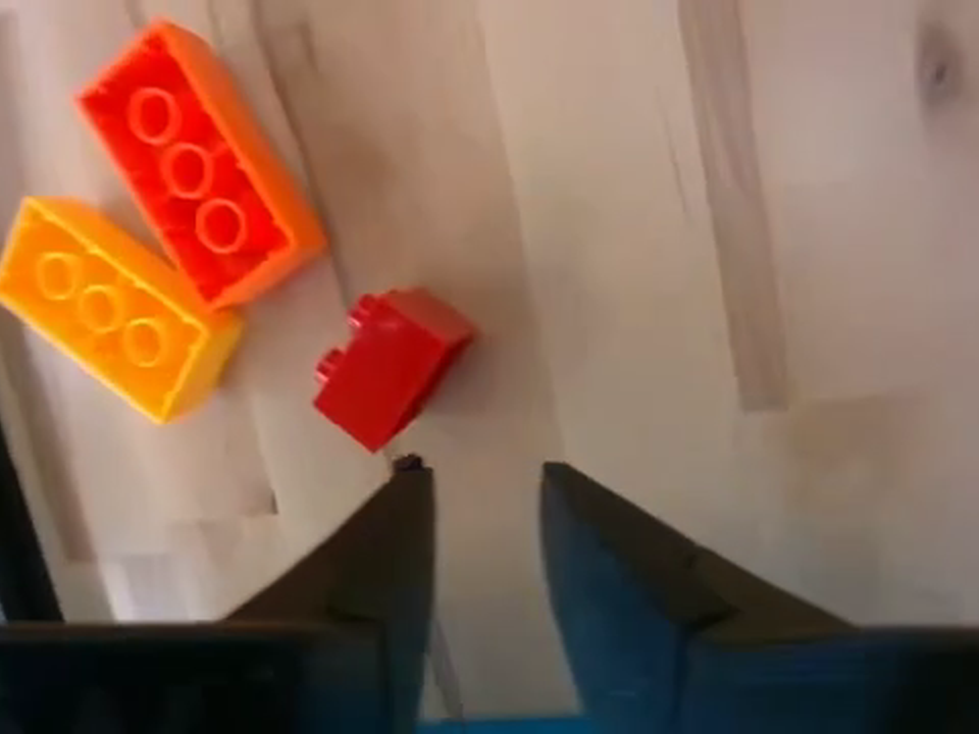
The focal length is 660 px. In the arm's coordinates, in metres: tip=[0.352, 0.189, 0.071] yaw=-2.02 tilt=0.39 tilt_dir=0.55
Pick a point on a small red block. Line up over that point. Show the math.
Small red block: pixel (392, 365)
Spot straight below the gripper: (554, 412)
Offset right in the image ≈ -0.031 m
Offset up in the image ≈ 0.015 m
Image right, in the arm's axes = (cos(yaw), sin(yaw)) = (cos(-2.02), sin(-2.02)) = (-0.434, -0.901)
Image up, in the arm's axes = (-sin(yaw), cos(yaw)) = (0.901, -0.434)
Move = offset right × image right + offset up × image up = -0.031 × (-0.434, -0.901) + 0.015 × (0.901, -0.434) = (0.027, 0.021) m
New position = tip + move = (0.352, 0.189) + (0.027, 0.021) = (0.379, 0.210) m
Distance to move = √(0.027² + 0.021²) = 0.034 m
Lined up to begin with (within 0.02 m)? 0.034 ≥ 0.02, so no
